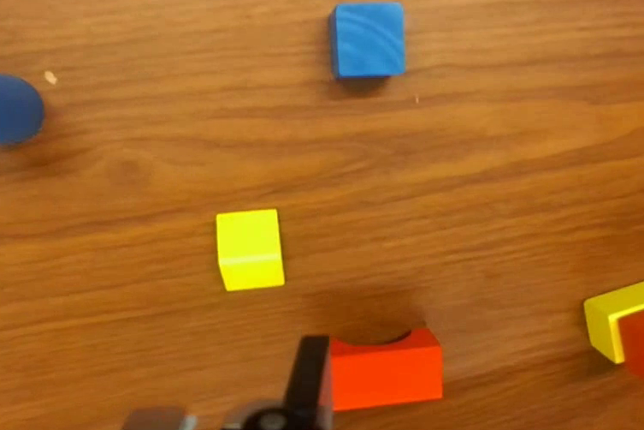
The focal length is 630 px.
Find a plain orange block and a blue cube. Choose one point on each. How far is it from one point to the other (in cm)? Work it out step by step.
Plain orange block: at (387, 373), depth ~ 31.9 cm
Blue cube: at (365, 22), depth ~ 27.0 cm
Gap across the image ~ 15.8 cm
Depth gap = 31.9 - 27.0 = 4.9 cm
Distance = sqrt(gap across the image**2 + depth gap**2) = sqrt(15.8**2 + 4.9**2) = 16.5 cm
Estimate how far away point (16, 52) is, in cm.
27.6
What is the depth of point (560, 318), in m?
0.363
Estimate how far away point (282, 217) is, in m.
0.318
